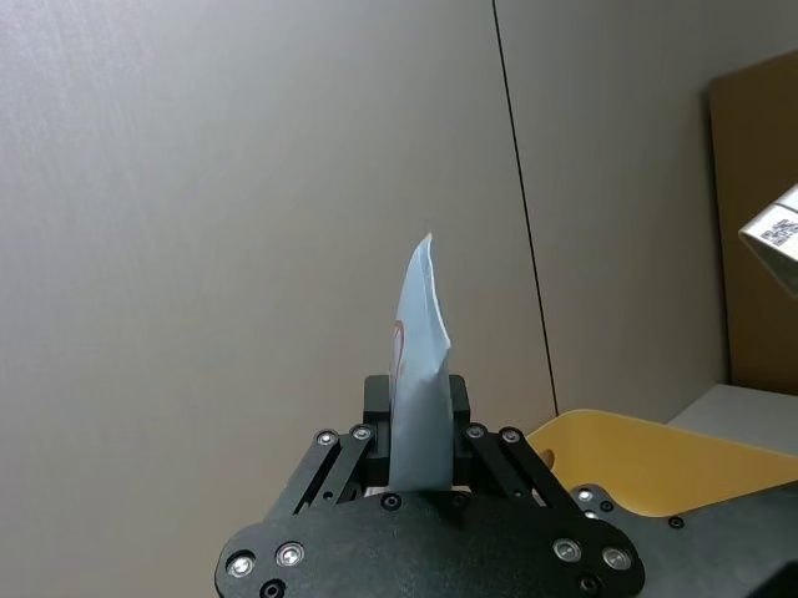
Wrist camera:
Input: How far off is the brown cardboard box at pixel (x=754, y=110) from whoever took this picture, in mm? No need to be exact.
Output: 725 millimetres.
